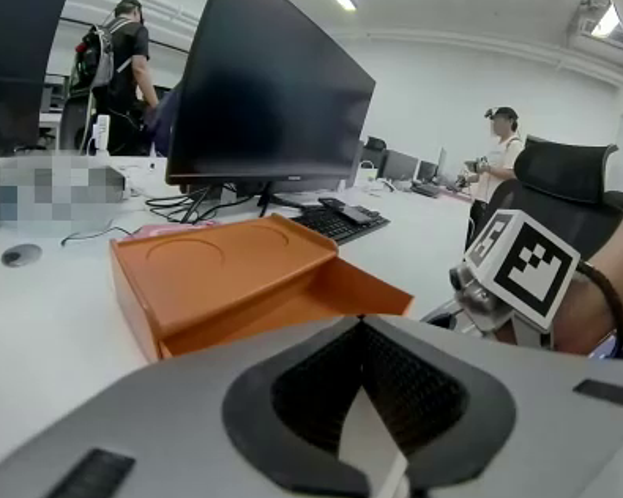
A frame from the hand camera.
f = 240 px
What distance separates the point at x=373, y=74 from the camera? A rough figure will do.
10 ft
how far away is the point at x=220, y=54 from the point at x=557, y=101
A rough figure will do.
13 ft
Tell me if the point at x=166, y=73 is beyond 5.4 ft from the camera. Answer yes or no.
yes
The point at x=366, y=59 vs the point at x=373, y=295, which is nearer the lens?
the point at x=373, y=295
